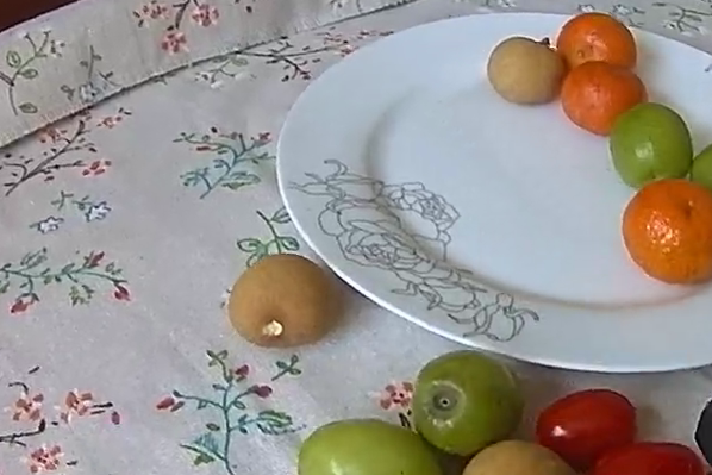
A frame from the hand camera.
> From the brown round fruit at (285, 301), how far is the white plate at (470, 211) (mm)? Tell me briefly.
Roughly 81 mm.
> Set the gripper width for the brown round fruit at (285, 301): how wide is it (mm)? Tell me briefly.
Maybe 32 mm.
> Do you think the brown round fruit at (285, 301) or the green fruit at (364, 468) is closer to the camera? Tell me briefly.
The green fruit.
